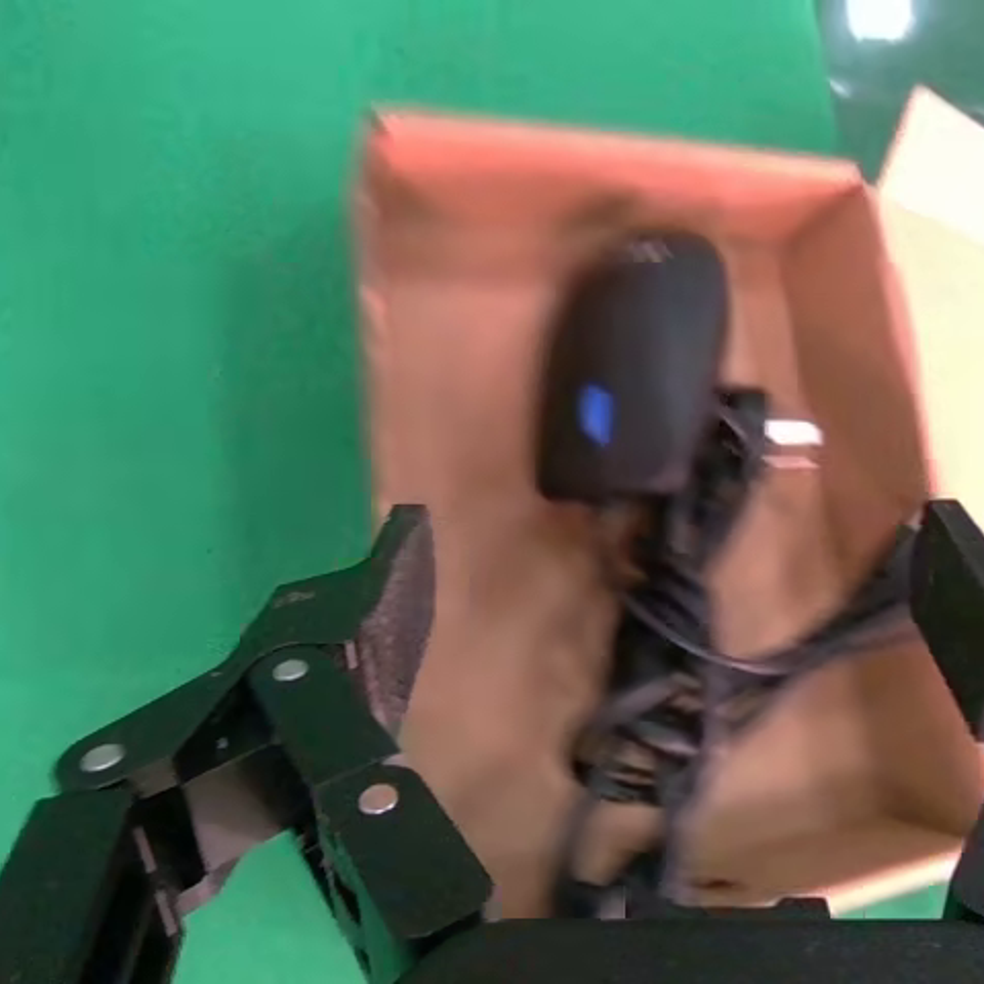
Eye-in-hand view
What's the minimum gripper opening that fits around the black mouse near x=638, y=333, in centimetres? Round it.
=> About 5 centimetres.
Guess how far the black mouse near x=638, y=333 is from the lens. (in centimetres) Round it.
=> About 27 centimetres.
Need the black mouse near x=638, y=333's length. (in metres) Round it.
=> About 0.08 metres.
